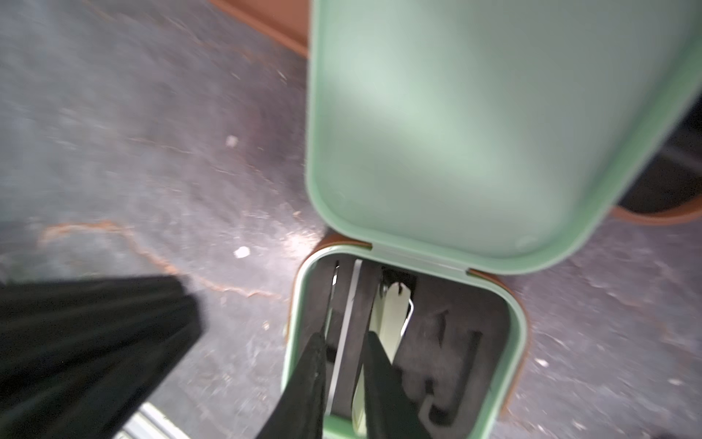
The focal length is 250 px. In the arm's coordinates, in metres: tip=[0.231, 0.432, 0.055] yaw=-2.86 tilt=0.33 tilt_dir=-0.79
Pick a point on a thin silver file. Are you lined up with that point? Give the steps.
Thin silver file: pixel (351, 300)
Where the gripper would land: (359, 299)
Gap right in the picture ≈ -0.004 m
Gap up in the picture ≈ -0.001 m
Picture right, in the arm's axes = (cos(yaw), sin(yaw)) = (cos(-2.86), sin(-2.86)) = (-0.961, -0.278)
Picture up, in the arm's axes = (-sin(yaw), cos(yaw)) = (0.278, -0.961)
Move = gap right * picture right + gap up * picture up = -0.004 * (-0.961, -0.278) + (-0.001) * (0.278, -0.961) = (0.004, 0.002) m
Goal = tip + move = (0.231, 0.432) + (0.004, 0.002) = (0.235, 0.434) m
Length of the move = sqrt(0.004^2 + 0.002^2) = 0.004 m
Lined up (within 0.02 m)? 0.004 < 0.02, so yes
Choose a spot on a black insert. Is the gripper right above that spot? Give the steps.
Black insert: pixel (448, 323)
Where the gripper would land: (359, 299)
Gap right in the picture ≈ 0.047 m
Gap up in the picture ≈ -0.007 m
Picture right, in the arm's axes = (cos(yaw), sin(yaw)) = (cos(-2.86), sin(-2.86)) = (-0.961, -0.278)
Picture up, in the arm's axes = (-sin(yaw), cos(yaw)) = (0.278, -0.961)
Move = gap right * picture right + gap up * picture up = 0.047 * (-0.961, -0.278) + (-0.007) * (0.278, -0.961) = (-0.047, -0.006) m
Goal = tip + move = (0.231, 0.432) + (-0.047, -0.006) = (0.184, 0.426) m
Length of the move = sqrt((-0.047)^2 + (-0.006)^2) = 0.047 m
Lined up (within 0.02 m)? 0.047 >= 0.02, so no
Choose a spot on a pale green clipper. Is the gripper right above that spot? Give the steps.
Pale green clipper: pixel (391, 315)
Where the gripper would land: (359, 299)
Gap right in the picture ≈ 0.017 m
Gap up in the picture ≈ -0.003 m
Picture right, in the arm's axes = (cos(yaw), sin(yaw)) = (cos(-2.86), sin(-2.86)) = (-0.961, -0.278)
Picture up, in the arm's axes = (-sin(yaw), cos(yaw)) = (0.278, -0.961)
Move = gap right * picture right + gap up * picture up = 0.017 * (-0.961, -0.278) + (-0.003) * (0.278, -0.961) = (-0.017, -0.002) m
Goal = tip + move = (0.231, 0.432) + (-0.017, -0.002) = (0.214, 0.430) m
Length of the move = sqrt((-0.017)^2 + (-0.002)^2) = 0.017 m
Lined up (within 0.02 m)? 0.017 < 0.02, so yes
